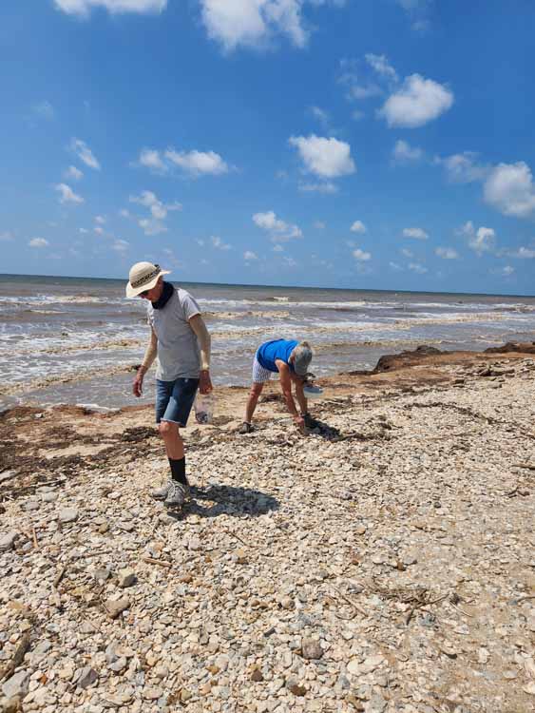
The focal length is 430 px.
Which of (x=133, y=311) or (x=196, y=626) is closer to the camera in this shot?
(x=196, y=626)

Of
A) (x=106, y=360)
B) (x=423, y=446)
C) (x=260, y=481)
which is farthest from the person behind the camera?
(x=106, y=360)

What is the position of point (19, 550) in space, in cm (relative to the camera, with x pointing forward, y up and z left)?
(354, -161, 206)

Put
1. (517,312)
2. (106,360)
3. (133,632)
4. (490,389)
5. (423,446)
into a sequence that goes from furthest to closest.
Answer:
1. (517,312)
2. (106,360)
3. (490,389)
4. (423,446)
5. (133,632)

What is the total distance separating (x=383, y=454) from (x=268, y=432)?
5.61ft

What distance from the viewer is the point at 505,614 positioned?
296 cm

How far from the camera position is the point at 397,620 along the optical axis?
2916 millimetres

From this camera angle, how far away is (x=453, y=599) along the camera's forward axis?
3.10 m

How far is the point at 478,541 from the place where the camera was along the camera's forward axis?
3.78 metres

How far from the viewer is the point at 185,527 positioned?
384cm

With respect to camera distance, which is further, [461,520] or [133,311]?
[133,311]

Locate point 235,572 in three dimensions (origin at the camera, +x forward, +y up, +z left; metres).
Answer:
(3.37, -1.70, 0.25)

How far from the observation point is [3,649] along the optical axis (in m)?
2.73

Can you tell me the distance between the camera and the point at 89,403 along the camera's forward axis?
9586 millimetres

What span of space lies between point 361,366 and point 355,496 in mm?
10863

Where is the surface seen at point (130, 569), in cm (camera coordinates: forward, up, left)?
(334, -167, 107)

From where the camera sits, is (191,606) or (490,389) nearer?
(191,606)

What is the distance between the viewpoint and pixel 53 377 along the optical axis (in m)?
11.5

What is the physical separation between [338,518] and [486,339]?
73.9 feet

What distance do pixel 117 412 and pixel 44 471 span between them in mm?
3383

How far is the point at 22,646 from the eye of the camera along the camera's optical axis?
272 centimetres

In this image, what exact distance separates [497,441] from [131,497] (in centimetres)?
499

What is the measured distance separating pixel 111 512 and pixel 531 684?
3.40 meters
